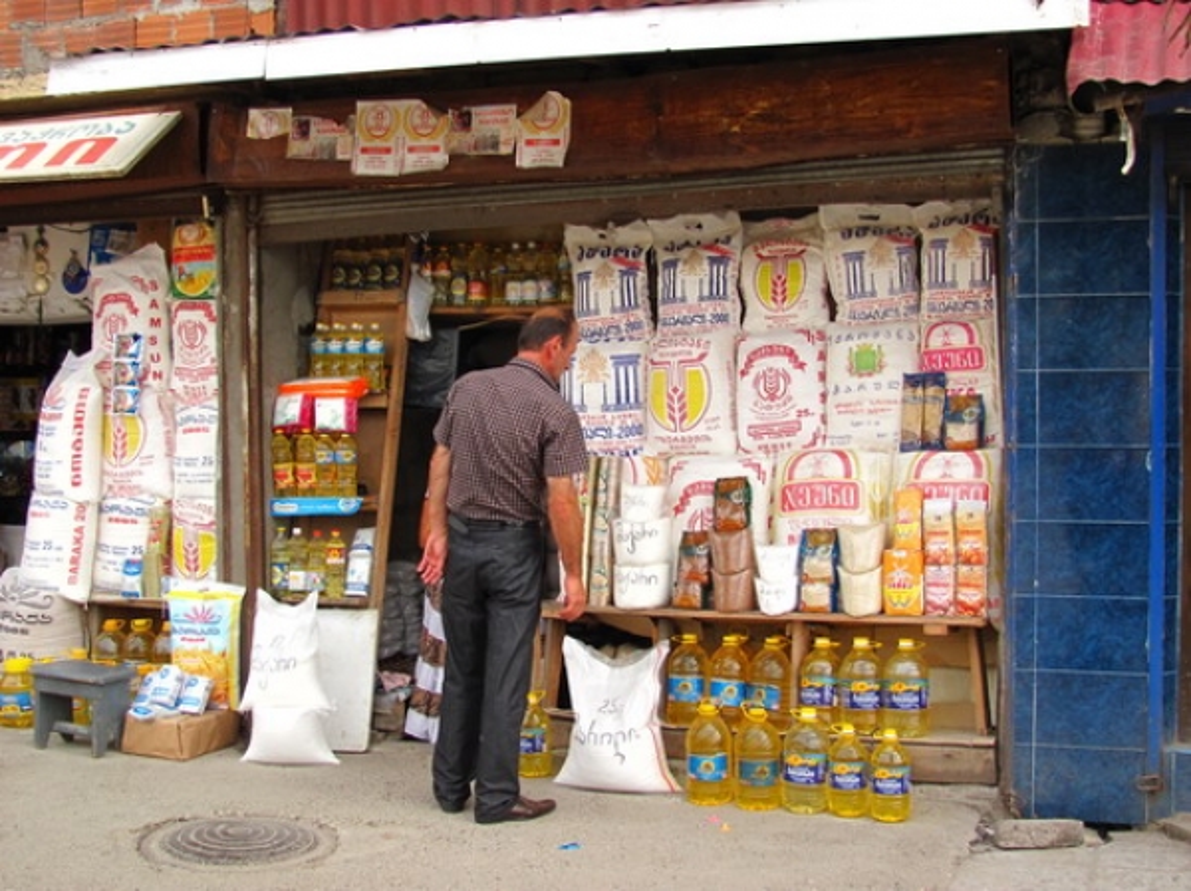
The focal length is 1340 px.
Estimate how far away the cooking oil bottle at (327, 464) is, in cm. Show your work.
Endpoints: (325, 433), (326, 496)
True size ≈ 30.8 cm
Size in pixels = √((326 - 325)² + (496 - 433)²) = 63 px
Distance = focal length · true size / size in pixels = 1340 · 30.8 / 63 = 655.1 cm
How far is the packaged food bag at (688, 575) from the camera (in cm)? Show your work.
Endpoints: (698, 530), (689, 609)
True size ≈ 34.5 cm
Size in pixels = √((698 - 689)² + (609 - 530)²) = 80 px
Distance = focal length · true size / size in pixels = 1340 · 34.5 / 80 = 577.9 cm
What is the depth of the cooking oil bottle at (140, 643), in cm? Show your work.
Endpoints: (141, 617), (137, 664)
True size ≈ 24.3 cm
Size in pixels = √((141 - 137)² + (664 - 617)²) = 47 px
Distance = focal length · true size / size in pixels = 1340 · 24.3 / 47 = 692.8 cm
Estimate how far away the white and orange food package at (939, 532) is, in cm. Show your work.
Endpoints: (937, 498), (940, 565)
True size ≈ 27.7 cm
Size in pixels = √((940 - 937)² + (565 - 498)²) = 67 px
Distance = focal length · true size / size in pixels = 1340 · 27.7 / 67 = 554.0 cm
